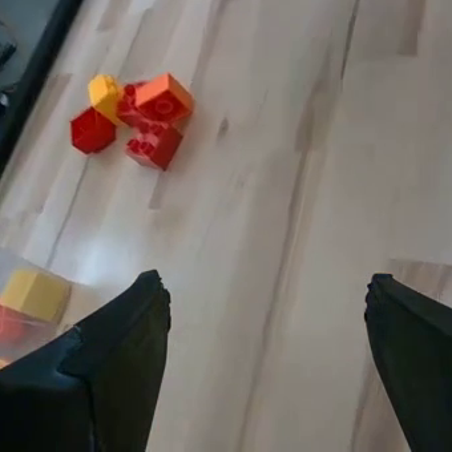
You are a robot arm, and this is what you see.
Question: Would moving the yellow block at (35,294) left or right bring it to the horizontal centre of the image?
Options: right | left
Answer: right

Question: Toward the orange block at (165,100), does the yellow block at (35,294) need to move up or down in the image?
Options: down | up
Answer: up

Question: quick one: does the yellow block at (35,294) move right or left to get to the orange block at (165,100)?
Options: left | right
Answer: right

